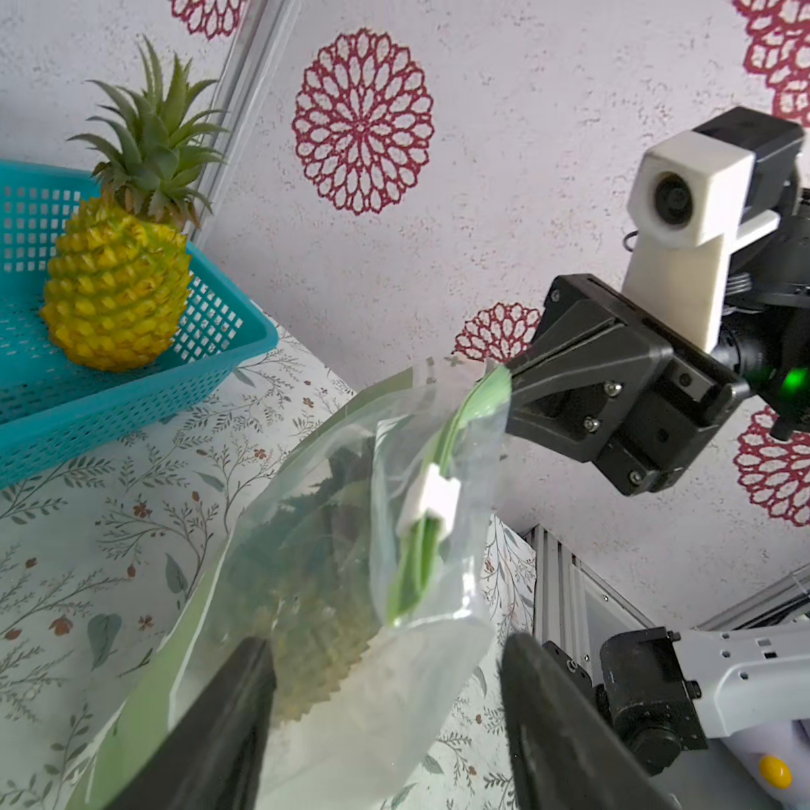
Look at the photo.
Going 23 cm along the direction the fingers point: short of the pineapple still? True or false? Answer: True
do i go right to grab the pineapple? True or false? Answer: False
